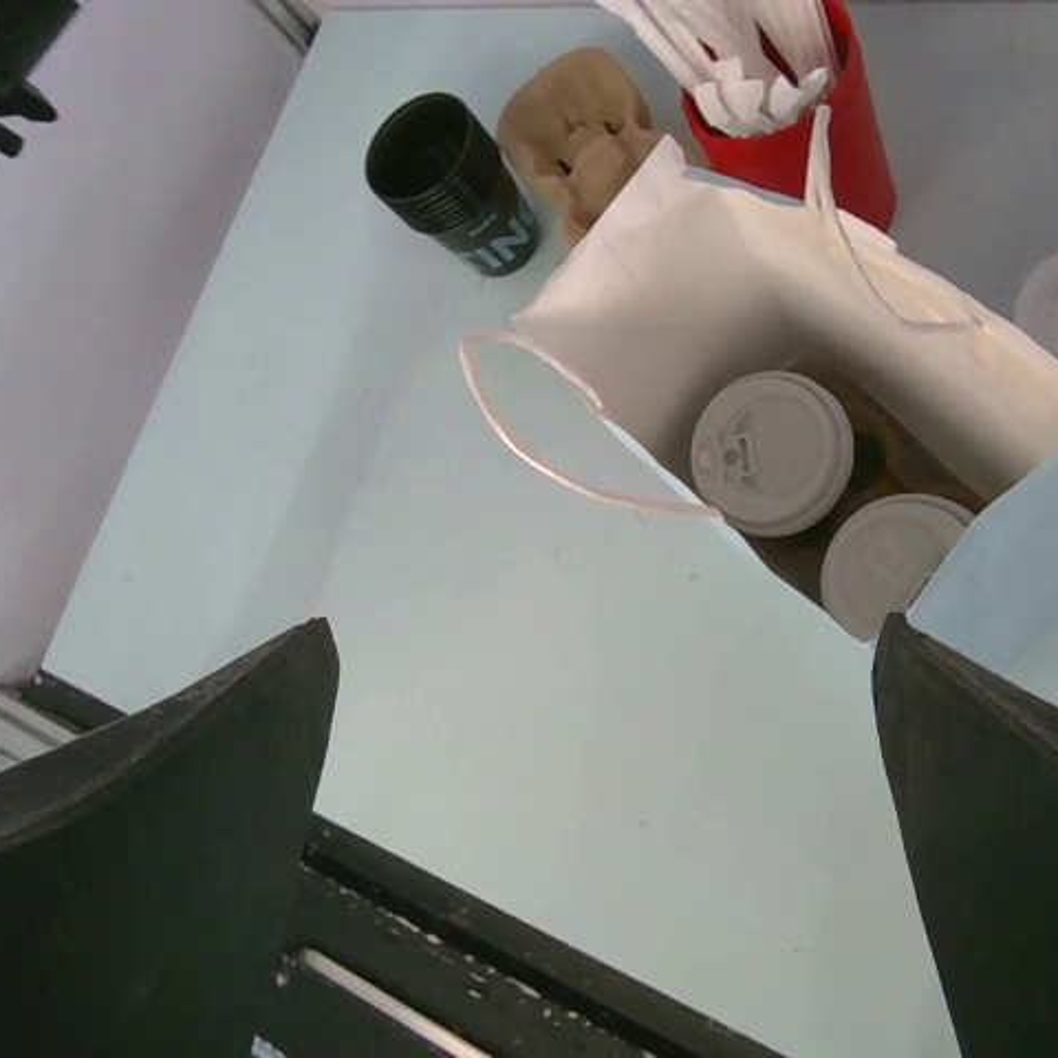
How far does the lidless black cup lie from the point of view of this shot? Report lengths in meters. Answer: 0.705 meters.
What's your best estimate of how long the lidless black cup is? Report lengths in meters. Answer: 0.142 meters.
Planning a pinch grasp on the lidless black cup: how wide is it? Report lengths in meters. Answer: 0.083 meters.
Guess how far the bag near (724, 281) is from the lens. Report lengths in meters. Answer: 0.483 meters.
